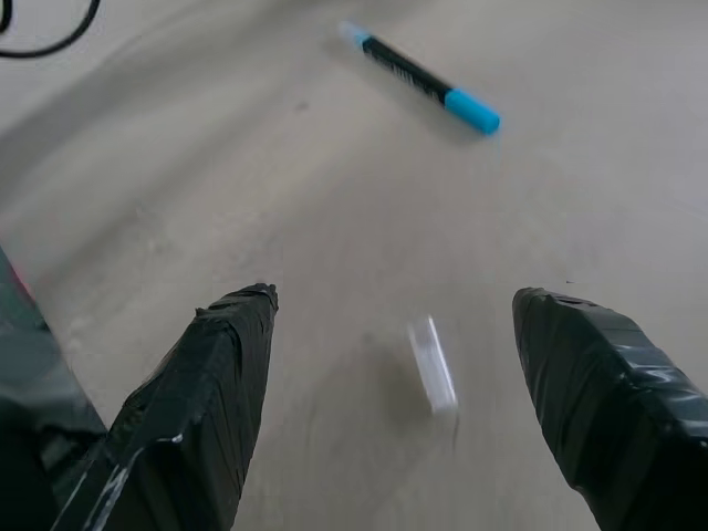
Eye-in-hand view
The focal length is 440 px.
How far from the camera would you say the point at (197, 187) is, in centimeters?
23.6 centimeters.
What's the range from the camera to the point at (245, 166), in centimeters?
23.6 centimeters.
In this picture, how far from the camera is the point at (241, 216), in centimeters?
21.7 centimeters.
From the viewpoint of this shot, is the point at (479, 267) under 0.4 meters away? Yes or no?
Yes.
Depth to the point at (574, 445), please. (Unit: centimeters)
7.2 centimeters.
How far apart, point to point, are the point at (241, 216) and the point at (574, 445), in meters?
0.180 meters.
